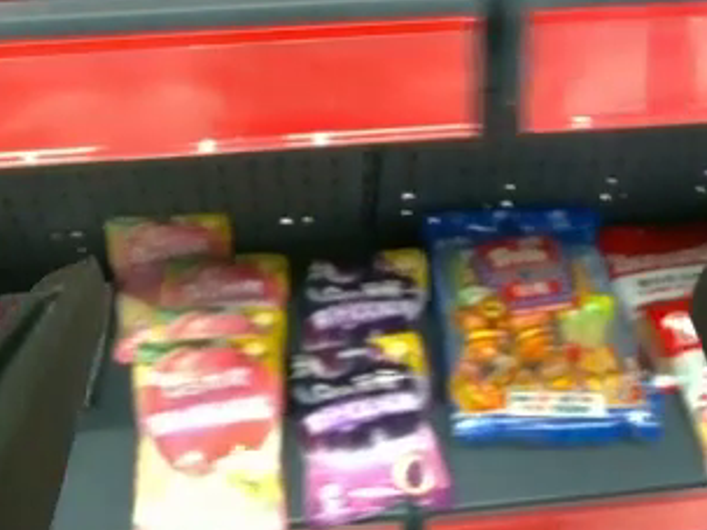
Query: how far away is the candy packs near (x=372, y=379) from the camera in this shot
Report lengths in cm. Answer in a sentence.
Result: Along the camera's viewing axis, the candy packs near (x=372, y=379) is 63.5 cm out.
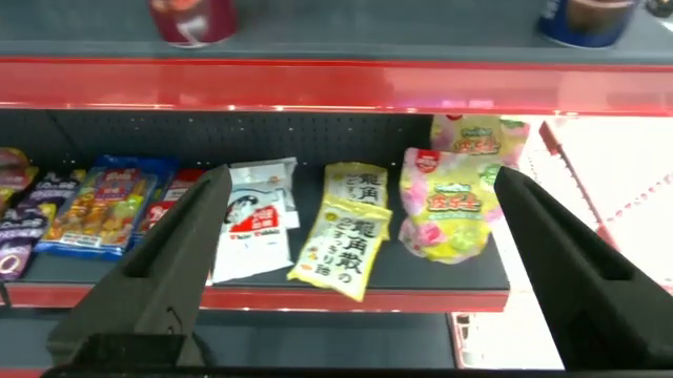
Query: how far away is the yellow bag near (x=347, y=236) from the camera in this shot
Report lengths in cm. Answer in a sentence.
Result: Along the camera's viewing axis, the yellow bag near (x=347, y=236) is 62.9 cm out.
